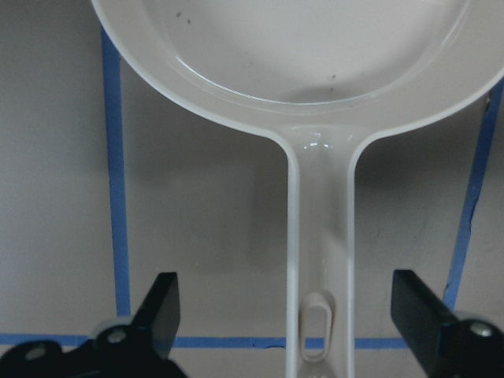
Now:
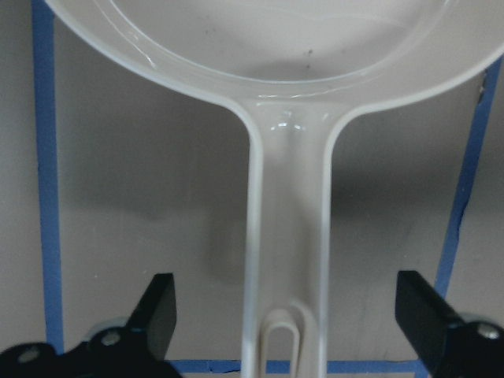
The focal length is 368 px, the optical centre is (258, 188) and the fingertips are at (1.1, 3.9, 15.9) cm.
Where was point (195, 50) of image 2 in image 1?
[238, 83]
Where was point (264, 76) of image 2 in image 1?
[296, 100]
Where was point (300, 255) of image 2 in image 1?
[329, 251]
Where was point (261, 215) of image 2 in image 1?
[298, 220]
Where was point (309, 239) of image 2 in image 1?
[336, 239]
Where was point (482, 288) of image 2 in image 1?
[493, 274]
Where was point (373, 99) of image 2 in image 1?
[388, 123]
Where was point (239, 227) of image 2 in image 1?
[277, 226]
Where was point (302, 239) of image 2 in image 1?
[331, 239]
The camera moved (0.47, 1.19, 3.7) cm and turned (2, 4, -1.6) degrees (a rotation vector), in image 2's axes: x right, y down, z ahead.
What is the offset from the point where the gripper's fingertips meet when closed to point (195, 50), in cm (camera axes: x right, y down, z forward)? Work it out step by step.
Same point in image 1: (238, 83)
Lens distortion: small
Without the rotation = (238, 83) rotated by (-2, -4, 1.6) degrees = (215, 95)
Disparity in y = 95 - 50 = 45 px
Pixels from centre = 95 - 188 = -93 px
Depth = (focal length * move down - pixels from centre * move ahead) / disparity = (368 * 1.19 - (-93) * 3.7) / 45 = (437.92 - (-344.1)) / 45 = 782.02 / 45 = 17.4 cm
Right of the camera = (x - centre x) * depth / focal length = (195 - 258) * 17.4 / 368 = -3.0 cm
Down from the camera = (y - centre y) * depth / focal length = (50 - 188) * 17.4 / 368 = -6.5 cm
From the fingertips = (right, down, depth) - fingertips = (-3.0, -6.5, 17.4) - (1.1, 3.9, 15.9) = (-4.1, -10.4, 1.5) cm
If I closed now, would that point be between the fingertips? no
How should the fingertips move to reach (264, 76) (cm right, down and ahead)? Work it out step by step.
Same point in image 1: (296, 100)
Lens distortion: small
Without the rotation = (296, 100) rotated by (-2, -4, 1.6) degrees = (272, 115)
Disparity in y = 115 - 76 = 39 px
Pixels from centre = 115 - 188 = -73 px
Depth = (focal length * move down - pixels from centre * move ahead) / disparity = (368 * 1.19 - (-73) * 3.7) / 39 = (437.92 - (-270.1)) / 39 = 708.02 / 39 = 18.2 cm
Right of the camera = (x - centre x) * depth / focal length = (264 - 258) * 18.2 / 368 = 0.3 cm
Down from the camera = (y - centre y) * depth / focal length = (76 - 188) * 18.2 / 368 = -5.5 cm
From the fingertips = (right, down, depth) - fingertips = (0.3, -5.5, 18.2) - (1.1, 3.9, 15.9) = (-0.8, -9.4, 2.3) cm
If I closed now, would that point be between the fingertips? no
